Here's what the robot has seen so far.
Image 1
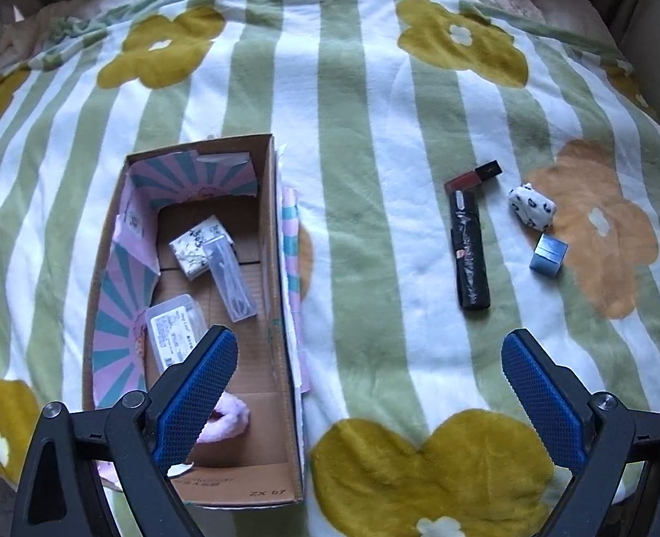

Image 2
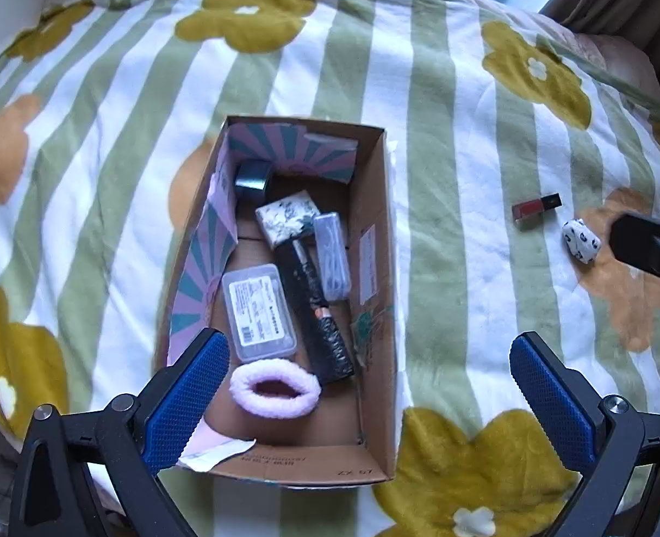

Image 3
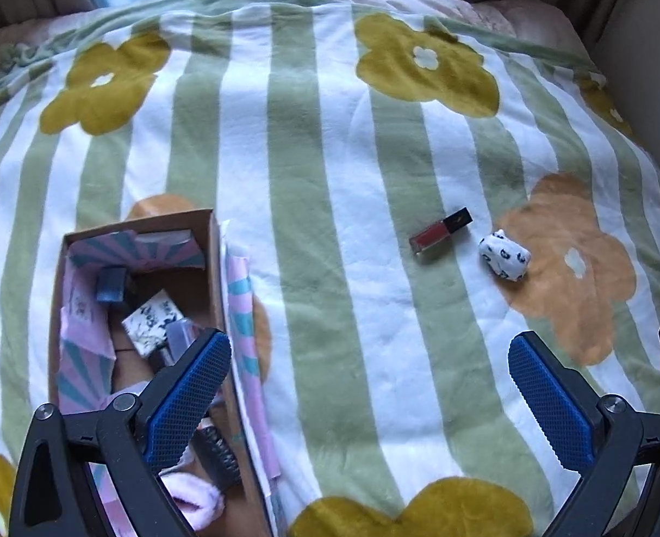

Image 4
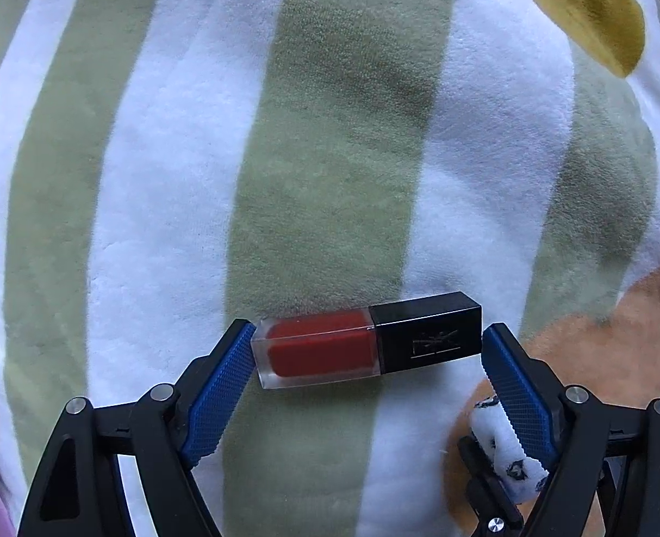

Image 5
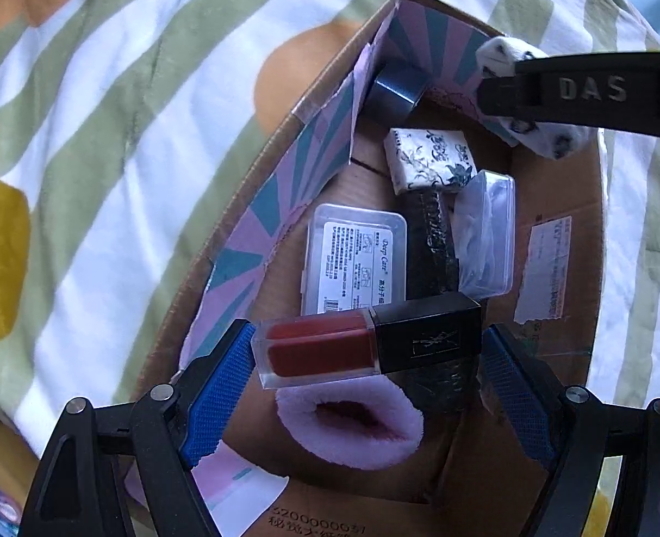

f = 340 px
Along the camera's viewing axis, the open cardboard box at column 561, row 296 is 15 cm out.
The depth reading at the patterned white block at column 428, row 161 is 21 cm.
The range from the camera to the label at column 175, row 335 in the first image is 30 cm.
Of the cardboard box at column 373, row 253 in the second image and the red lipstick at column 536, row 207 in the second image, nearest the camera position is the cardboard box.
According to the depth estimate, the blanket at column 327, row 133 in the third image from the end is 41 cm from the camera.
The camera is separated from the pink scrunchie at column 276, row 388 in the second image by 29 cm.
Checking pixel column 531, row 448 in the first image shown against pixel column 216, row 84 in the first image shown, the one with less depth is pixel column 531, row 448 in the first image shown.
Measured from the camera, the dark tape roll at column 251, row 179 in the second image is 35 cm away.
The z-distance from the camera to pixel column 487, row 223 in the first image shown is 40 cm.
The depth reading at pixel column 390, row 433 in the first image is 28 cm.
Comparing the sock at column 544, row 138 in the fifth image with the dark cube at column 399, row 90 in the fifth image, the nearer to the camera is the sock.
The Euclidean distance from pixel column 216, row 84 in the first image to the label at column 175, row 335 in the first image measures 37 cm.
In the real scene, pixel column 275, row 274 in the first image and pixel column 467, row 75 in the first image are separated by 43 cm, point to point.
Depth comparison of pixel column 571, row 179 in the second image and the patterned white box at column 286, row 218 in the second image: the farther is pixel column 571, row 179 in the second image.
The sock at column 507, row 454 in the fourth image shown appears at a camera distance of 11 cm.
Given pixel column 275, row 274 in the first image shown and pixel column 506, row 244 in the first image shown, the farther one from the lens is pixel column 506, row 244 in the first image shown.
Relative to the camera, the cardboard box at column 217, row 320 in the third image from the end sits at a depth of 24 cm.
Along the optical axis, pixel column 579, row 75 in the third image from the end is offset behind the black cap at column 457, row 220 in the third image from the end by 16 cm.
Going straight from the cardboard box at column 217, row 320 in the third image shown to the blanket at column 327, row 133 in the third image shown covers 28 cm.
